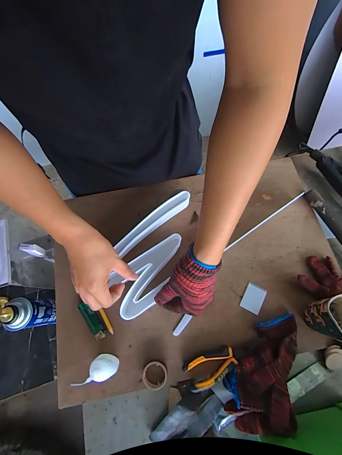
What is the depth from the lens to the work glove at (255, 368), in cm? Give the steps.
Edge pixels: (263, 321), (263, 435)
Real size across the view ~ 19.7 cm
Apparent size = 435 - 321 = 114 px
Focal length ~ 220 px
Distance = focal length * real size / apparent size = 220 * 19.7 / 114 = 38.0 cm
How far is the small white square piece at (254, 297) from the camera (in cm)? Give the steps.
Edge pixels: (258, 286), (247, 311)
Real size across the view ~ 5.5 cm
Apparent size = sqrt((258 - 247)**2 + (311 - 286)**2) = 27 px
Distance = focal length * real size / apparent size = 220 * 5.5 / 27 = 44.8 cm
